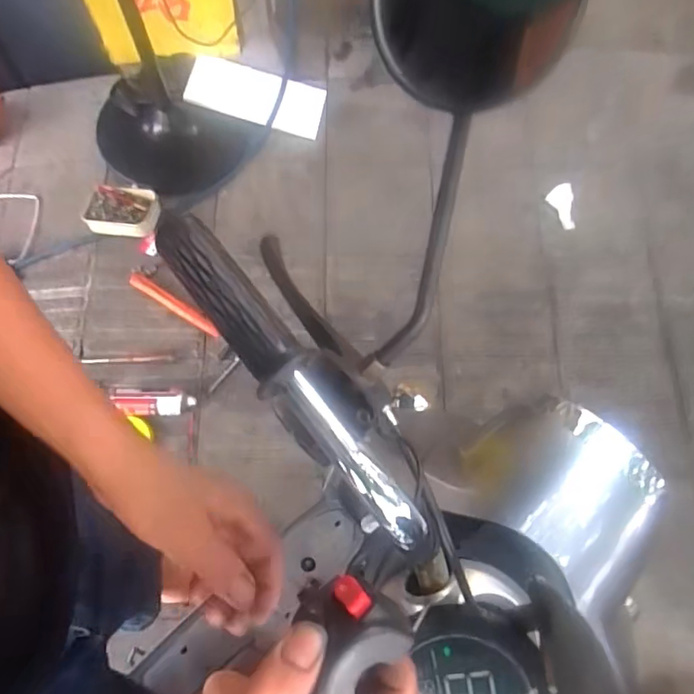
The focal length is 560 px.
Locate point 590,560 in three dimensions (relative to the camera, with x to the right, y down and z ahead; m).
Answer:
(0.197, 0.172, 0.438)

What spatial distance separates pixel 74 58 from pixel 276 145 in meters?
0.60

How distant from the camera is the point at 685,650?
1218mm

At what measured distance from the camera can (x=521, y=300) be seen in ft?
4.59

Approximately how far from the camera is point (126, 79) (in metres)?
1.57

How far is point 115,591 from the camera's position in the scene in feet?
2.05

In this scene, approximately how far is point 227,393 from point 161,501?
3.328 ft

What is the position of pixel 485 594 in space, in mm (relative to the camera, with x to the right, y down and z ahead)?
(100, 178, 392)

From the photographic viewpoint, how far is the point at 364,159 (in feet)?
5.04

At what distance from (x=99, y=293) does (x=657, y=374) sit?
4.625 feet

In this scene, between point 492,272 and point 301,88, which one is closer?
point 492,272

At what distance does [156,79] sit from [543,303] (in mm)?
1175

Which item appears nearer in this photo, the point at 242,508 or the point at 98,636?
the point at 242,508

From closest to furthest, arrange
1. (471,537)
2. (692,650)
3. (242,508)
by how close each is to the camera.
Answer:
(242,508) < (471,537) < (692,650)

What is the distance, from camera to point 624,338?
1.43 metres

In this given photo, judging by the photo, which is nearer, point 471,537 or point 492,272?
point 471,537

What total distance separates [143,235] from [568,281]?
111.8cm

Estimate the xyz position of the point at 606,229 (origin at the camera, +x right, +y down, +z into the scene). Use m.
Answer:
(0.706, -0.318, 1.508)

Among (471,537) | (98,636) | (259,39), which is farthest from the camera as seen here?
(259,39)

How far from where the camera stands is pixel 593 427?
1.494ft

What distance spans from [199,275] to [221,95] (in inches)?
20.14

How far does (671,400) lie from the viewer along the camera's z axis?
4.440 ft

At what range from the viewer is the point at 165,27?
1.48m
